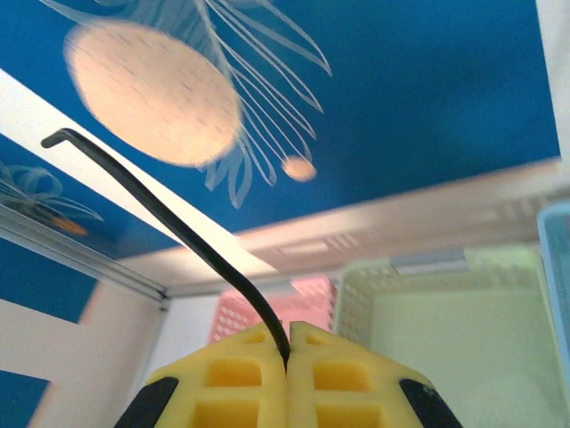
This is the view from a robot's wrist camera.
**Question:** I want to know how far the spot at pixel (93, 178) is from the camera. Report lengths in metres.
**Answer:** 0.488

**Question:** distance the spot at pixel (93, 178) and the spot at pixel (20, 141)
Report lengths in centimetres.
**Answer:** 9.5

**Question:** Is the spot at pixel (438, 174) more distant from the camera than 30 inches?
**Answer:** No

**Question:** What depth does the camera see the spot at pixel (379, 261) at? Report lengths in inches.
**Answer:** 16.4

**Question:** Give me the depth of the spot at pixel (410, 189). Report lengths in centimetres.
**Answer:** 38.2

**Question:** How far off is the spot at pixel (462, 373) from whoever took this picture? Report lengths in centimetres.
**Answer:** 37.3

